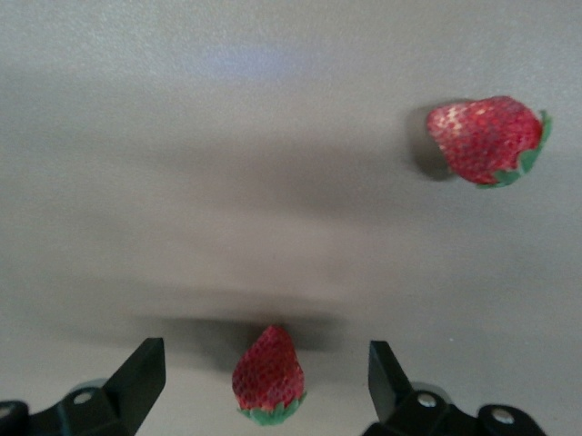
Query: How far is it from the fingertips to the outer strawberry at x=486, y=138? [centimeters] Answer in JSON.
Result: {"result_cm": 12.4}
